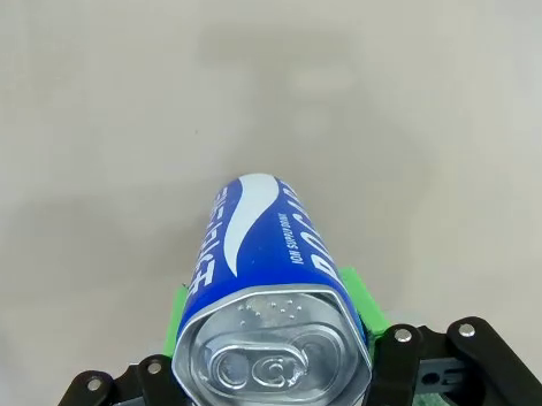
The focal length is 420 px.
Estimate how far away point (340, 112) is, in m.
0.220
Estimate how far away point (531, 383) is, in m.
0.081
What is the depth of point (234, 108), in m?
0.217
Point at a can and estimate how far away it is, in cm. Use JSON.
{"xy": [272, 360], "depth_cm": 10.5}
